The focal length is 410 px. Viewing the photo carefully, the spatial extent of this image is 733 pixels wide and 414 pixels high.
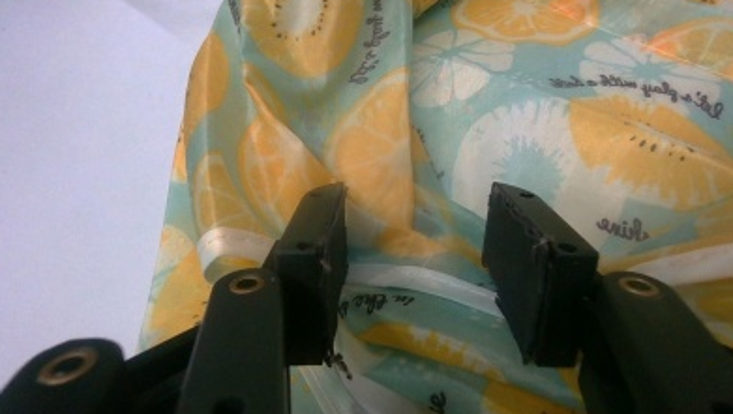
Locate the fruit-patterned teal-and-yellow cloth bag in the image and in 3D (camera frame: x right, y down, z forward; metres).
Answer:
(505, 115), at (0.040, -0.027, 0.116)

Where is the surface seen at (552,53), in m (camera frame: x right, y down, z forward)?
(0.061, -0.051, 0.131)

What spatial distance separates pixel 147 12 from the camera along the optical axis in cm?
21.2

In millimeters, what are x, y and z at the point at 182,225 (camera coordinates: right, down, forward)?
(-57, 6, 129)

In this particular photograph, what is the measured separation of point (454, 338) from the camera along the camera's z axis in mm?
87

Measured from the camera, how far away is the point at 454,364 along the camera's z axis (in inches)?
3.40

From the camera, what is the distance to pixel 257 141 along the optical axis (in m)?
0.101

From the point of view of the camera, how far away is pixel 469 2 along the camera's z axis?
0.157 m

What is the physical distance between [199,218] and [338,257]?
3.3cm

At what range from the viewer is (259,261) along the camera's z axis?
88 millimetres

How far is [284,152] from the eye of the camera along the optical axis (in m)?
0.099

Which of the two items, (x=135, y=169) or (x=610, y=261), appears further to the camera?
(x=135, y=169)

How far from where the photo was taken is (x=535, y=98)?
0.371ft

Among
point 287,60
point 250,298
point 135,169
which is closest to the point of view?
point 250,298

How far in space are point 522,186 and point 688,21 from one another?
9.1 cm

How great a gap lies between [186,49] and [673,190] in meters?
0.196

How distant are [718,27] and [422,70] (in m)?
0.097

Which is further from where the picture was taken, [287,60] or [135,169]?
[135,169]
